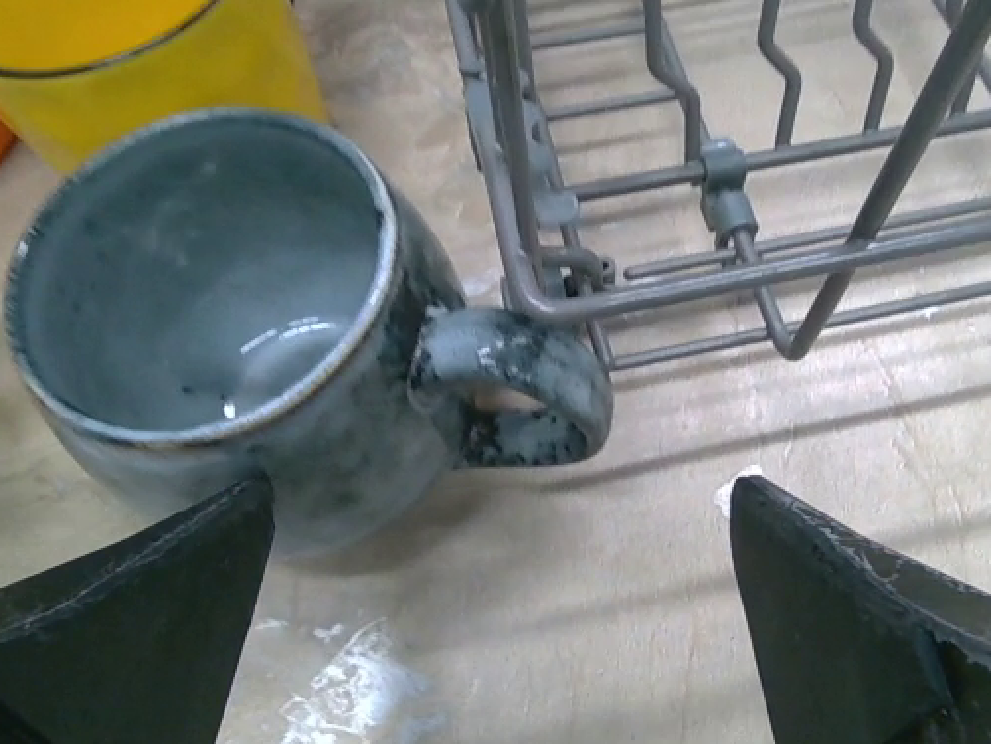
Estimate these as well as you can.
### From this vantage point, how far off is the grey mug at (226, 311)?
Around 21.4 centimetres.

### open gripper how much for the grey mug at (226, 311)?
I'd say 10.2 centimetres.

